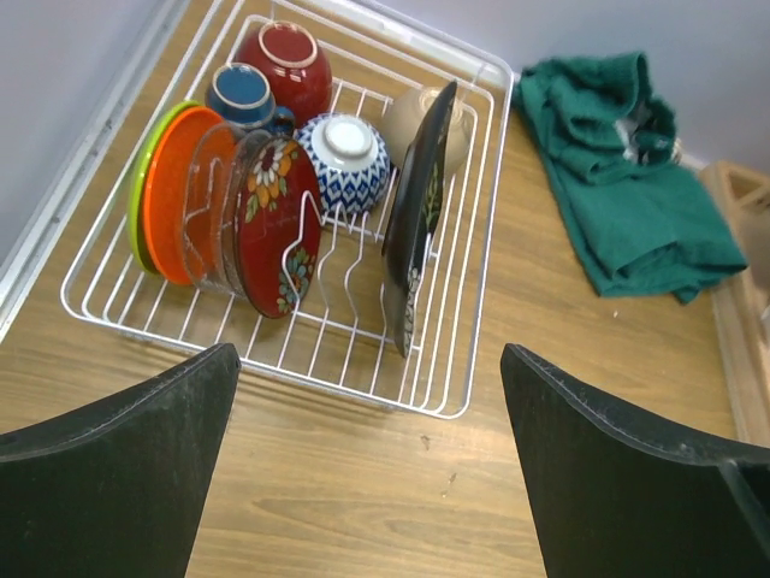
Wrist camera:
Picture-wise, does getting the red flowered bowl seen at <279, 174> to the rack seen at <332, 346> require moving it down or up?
down
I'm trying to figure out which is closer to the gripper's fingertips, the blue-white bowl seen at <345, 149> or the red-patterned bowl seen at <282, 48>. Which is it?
blue-white bowl
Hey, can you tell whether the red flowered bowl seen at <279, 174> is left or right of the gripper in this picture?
left
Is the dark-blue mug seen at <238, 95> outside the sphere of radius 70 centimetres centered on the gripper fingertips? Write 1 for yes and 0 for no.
0
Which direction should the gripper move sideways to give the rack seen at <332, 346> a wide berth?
right
